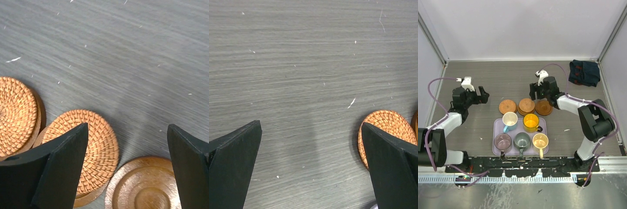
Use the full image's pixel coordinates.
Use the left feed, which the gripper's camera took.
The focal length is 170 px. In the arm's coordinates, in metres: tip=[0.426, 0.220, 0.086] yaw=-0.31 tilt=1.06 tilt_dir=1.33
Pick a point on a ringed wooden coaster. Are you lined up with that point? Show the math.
Ringed wooden coaster: pixel (145, 187)
Going straight down, the gripper lands at: (134, 130)
Error right in the image ≈ 0.013 m
Error up in the image ≈ -0.066 m
Image right, in the arm's axes = (cos(yaw), sin(yaw)) = (cos(-0.31), sin(-0.31)) = (0.952, -0.305)
Image up, in the arm's axes = (-sin(yaw), cos(yaw)) = (0.305, 0.952)
Move = error right × image right + error up × image up = 0.013 × (0.952, -0.305) + (-0.066) × (0.305, 0.952) = (-0.008, -0.067) m
New position = tip + move = (0.426, 0.220) + (-0.008, -0.067) = (0.418, 0.153) m
Length of the move = √((-0.008)² + (-0.067)²) = 0.067 m
Lined up (within 0.02 m)? 0.067 ≥ 0.02, so no
